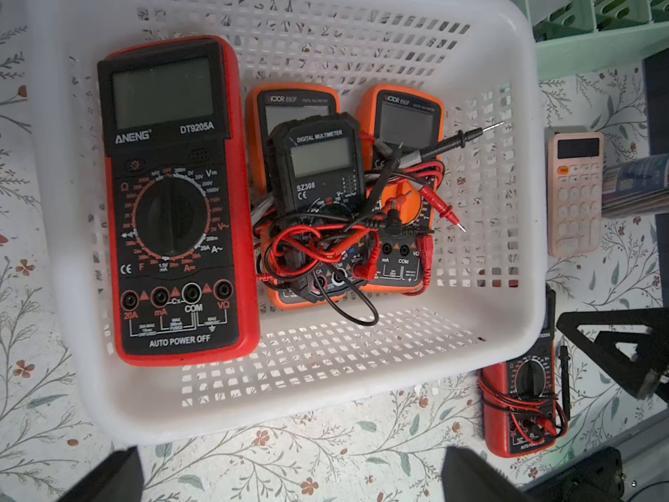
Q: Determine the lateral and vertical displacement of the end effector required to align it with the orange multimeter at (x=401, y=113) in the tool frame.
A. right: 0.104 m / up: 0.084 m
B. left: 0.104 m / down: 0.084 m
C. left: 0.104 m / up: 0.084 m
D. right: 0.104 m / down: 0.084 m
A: A. right: 0.104 m / up: 0.084 m
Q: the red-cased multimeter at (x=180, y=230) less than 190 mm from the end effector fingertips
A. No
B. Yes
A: B. Yes
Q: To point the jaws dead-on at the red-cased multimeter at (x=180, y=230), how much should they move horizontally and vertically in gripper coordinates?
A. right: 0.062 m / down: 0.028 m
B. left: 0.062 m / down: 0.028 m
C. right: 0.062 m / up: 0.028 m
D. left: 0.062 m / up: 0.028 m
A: D. left: 0.062 m / up: 0.028 m
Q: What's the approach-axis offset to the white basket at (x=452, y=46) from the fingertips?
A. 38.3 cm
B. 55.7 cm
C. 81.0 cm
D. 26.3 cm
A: D. 26.3 cm
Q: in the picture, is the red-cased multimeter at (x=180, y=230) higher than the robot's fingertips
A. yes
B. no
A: A. yes
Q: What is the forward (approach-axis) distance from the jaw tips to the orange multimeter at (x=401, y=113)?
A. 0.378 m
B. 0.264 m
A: B. 0.264 m
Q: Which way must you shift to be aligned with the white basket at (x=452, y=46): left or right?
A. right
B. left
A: A. right
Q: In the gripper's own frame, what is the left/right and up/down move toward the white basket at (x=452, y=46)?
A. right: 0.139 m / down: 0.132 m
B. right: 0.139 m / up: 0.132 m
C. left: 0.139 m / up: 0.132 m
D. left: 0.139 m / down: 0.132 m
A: B. right: 0.139 m / up: 0.132 m
